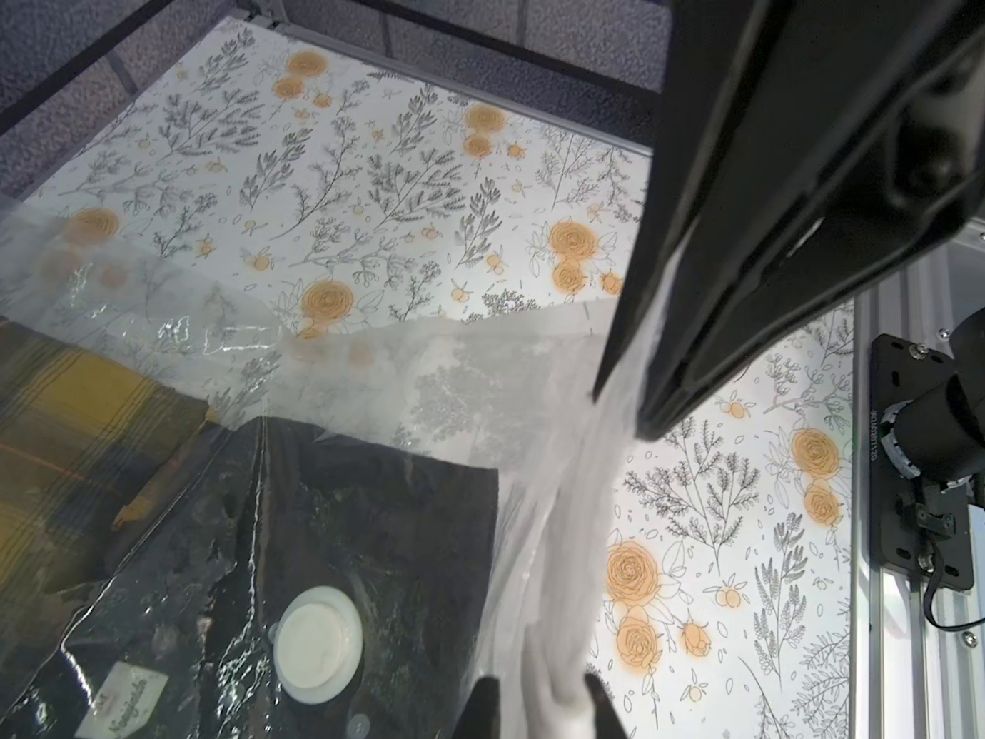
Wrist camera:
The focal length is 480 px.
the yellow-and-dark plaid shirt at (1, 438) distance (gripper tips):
13 in
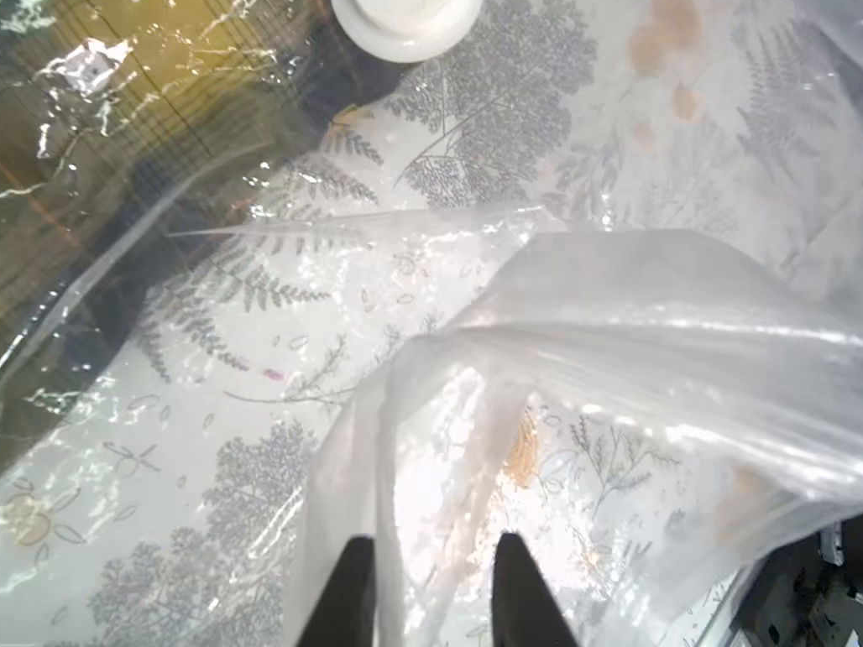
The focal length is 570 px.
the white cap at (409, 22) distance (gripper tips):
6 in
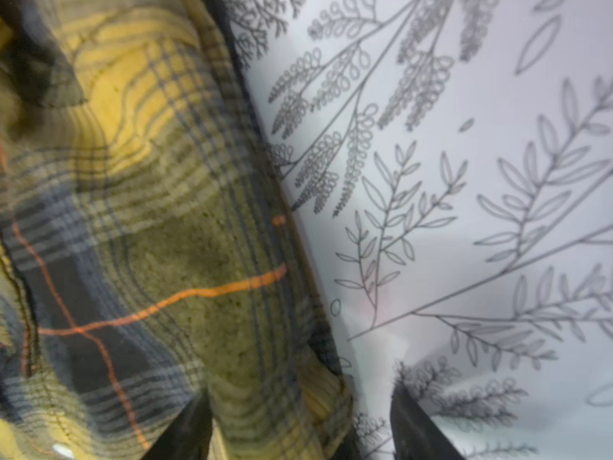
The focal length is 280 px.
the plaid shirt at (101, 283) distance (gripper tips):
3 in
